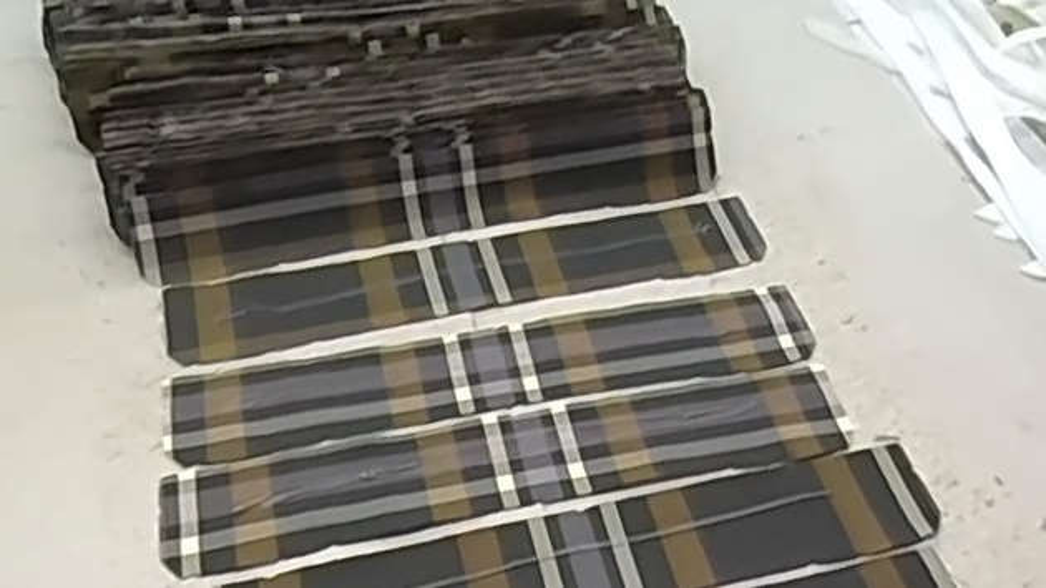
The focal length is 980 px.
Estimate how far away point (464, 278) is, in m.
0.42
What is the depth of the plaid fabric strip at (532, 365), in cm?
39.6
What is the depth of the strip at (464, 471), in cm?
37.0
